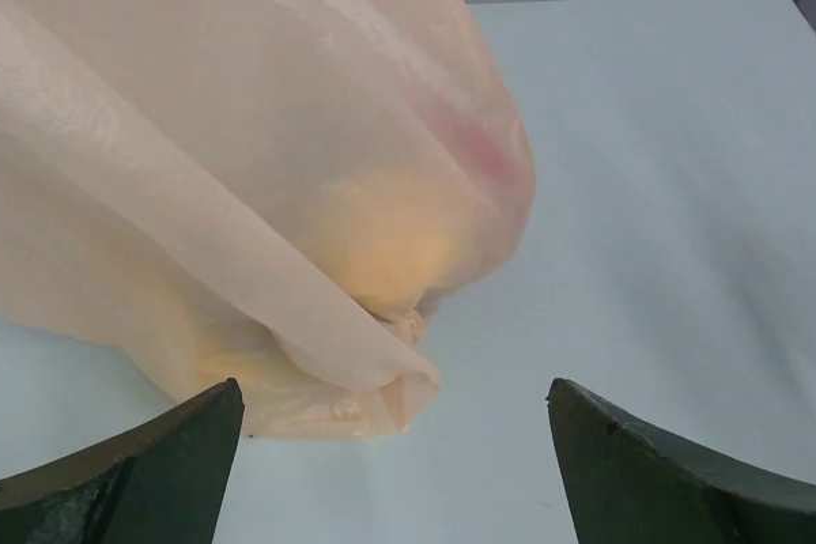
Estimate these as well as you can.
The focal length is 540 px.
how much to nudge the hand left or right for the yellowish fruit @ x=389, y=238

left by 0.2 centimeters

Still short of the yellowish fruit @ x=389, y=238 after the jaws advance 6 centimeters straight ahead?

yes

